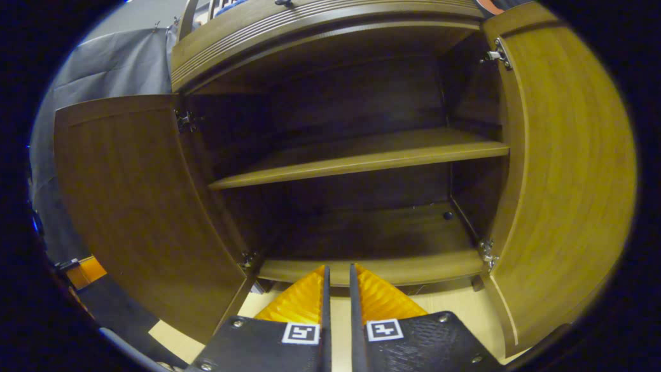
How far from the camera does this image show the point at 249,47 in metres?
0.217

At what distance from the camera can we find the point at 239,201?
46.3 centimetres

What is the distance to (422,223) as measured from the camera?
53.7 centimetres

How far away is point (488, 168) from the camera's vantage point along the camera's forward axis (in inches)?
11.79

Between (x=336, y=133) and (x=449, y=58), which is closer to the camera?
(x=449, y=58)

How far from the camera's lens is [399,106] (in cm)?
51.0

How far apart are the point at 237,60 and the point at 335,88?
34.1 cm

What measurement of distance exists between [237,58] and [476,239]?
0.624 metres

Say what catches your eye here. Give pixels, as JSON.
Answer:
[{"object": "bare inner shelf", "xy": [357, 156]}]

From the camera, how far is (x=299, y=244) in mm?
568

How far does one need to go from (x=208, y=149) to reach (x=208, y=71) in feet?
0.616

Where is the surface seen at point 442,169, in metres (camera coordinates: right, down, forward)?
(0.354, -0.060, 0.575)

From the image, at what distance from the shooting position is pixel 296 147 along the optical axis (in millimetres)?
572

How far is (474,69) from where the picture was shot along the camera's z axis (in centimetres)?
23.3

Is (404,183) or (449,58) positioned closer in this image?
(449,58)

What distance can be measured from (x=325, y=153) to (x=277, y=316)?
331mm

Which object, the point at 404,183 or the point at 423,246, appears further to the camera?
the point at 404,183

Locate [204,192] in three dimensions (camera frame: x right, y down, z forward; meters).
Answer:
(-0.254, 0.016, 0.355)
